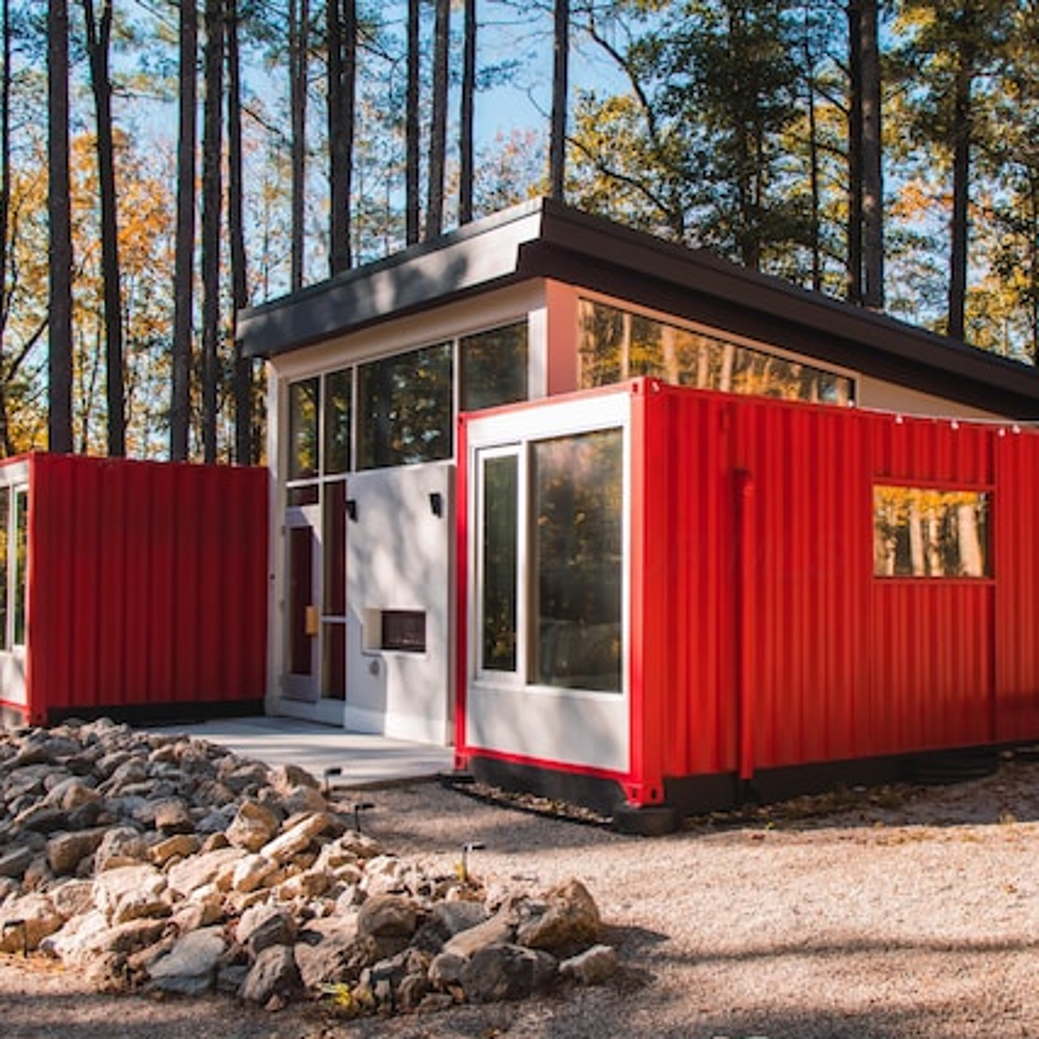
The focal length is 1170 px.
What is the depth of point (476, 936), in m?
3.76
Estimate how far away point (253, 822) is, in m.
5.30
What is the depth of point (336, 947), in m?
3.71
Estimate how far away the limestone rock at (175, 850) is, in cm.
513.7
